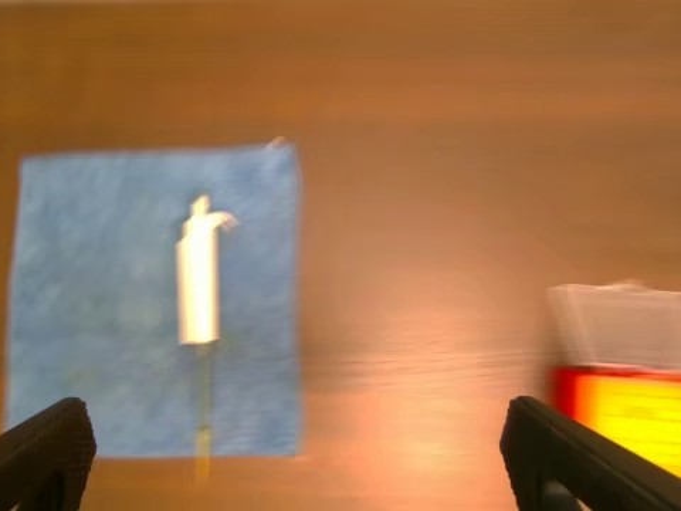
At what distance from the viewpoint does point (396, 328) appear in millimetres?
457

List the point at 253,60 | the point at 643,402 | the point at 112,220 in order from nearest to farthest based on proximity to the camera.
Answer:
the point at 643,402
the point at 112,220
the point at 253,60

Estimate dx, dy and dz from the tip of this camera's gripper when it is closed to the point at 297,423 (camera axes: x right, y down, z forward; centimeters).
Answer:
(-3.1, 12.5, 34.3)

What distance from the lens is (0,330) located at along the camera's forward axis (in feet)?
1.396

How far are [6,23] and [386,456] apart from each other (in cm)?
60.5

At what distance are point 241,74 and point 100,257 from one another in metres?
0.240

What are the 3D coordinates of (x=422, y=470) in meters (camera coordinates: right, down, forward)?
(0.076, 0.203, 0.443)

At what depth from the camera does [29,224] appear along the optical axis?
437 mm

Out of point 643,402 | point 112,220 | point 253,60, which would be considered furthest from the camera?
point 253,60

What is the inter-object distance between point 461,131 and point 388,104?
0.080 metres

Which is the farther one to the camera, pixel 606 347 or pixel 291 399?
pixel 606 347

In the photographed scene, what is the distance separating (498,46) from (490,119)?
0.264ft

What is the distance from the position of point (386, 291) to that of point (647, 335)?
0.251 metres

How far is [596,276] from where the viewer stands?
0.478 m

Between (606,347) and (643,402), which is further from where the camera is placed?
(606,347)

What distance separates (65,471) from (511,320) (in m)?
0.441

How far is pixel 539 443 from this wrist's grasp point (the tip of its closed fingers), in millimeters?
47

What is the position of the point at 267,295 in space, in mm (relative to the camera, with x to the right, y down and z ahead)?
(-73, 40, 448)

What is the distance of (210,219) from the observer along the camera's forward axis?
1.422ft

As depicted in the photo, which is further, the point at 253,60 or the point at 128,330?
the point at 253,60

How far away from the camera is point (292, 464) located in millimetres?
435

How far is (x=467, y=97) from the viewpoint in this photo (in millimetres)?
489

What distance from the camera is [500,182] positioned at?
482 millimetres

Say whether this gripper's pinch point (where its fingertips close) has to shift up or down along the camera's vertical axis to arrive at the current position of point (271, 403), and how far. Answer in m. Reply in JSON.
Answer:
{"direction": "down", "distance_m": 0.107}

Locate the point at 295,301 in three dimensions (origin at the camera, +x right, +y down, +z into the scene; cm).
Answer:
(-4.5, 4.5, 45.2)

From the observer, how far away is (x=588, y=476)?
0.071 m

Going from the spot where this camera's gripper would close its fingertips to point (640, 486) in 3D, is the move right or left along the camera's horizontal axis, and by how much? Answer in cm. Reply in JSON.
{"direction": "right", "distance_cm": 5.0}
